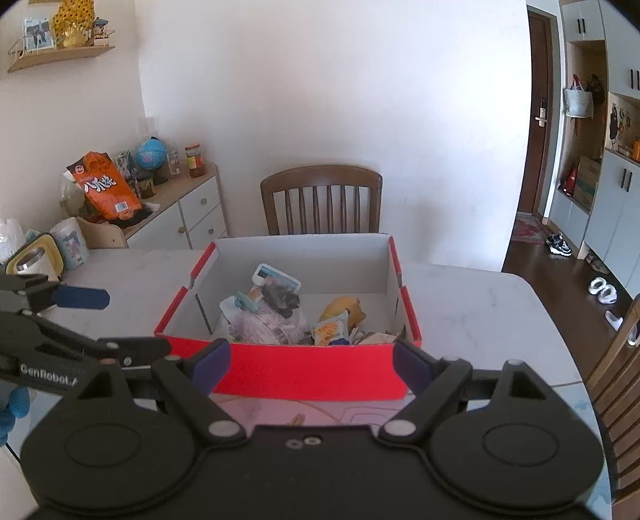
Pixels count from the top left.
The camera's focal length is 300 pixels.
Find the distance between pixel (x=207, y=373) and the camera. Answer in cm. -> Its depth is about 10.1 cm.
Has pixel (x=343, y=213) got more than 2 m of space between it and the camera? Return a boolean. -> False
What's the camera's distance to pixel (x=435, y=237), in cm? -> The depth is 119.6 cm.
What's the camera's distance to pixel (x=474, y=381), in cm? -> Its depth is about 7.9 cm.
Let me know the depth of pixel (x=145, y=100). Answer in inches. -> Somewhere near 40.9 in.
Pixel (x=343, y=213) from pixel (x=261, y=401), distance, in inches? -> approx 36.8 in
